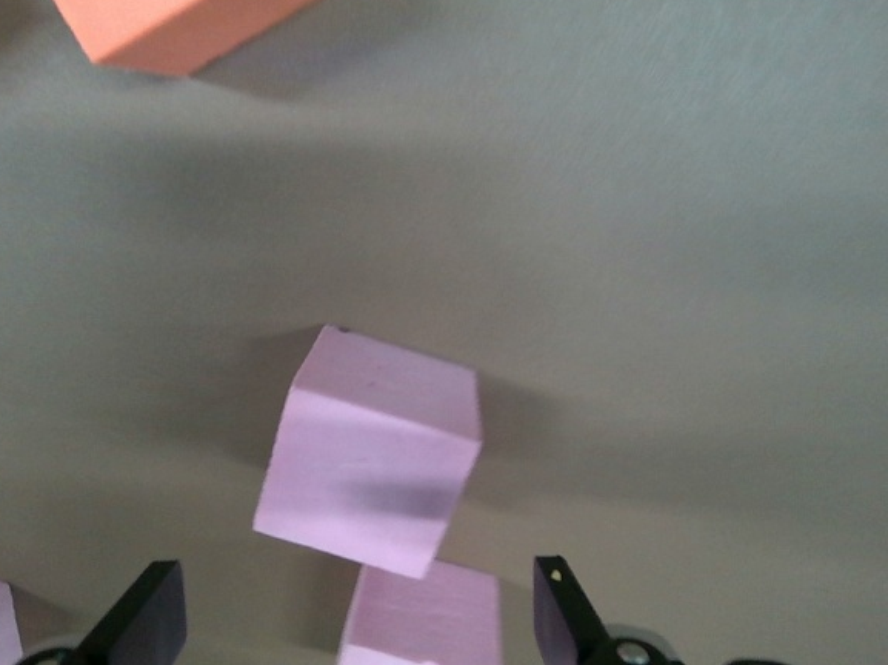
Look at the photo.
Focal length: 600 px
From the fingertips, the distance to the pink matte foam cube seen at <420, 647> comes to 3.6 inches.
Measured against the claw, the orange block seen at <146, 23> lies left.
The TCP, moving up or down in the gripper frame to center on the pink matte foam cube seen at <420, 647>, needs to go 2.5 inches down.
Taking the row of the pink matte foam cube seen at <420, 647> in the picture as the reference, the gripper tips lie above it.
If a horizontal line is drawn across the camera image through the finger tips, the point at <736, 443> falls above it.
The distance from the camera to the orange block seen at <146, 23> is 6.1 inches.
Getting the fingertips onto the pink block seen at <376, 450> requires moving 0.1 inches to the right, 0.9 inches up and 1.2 inches forward.
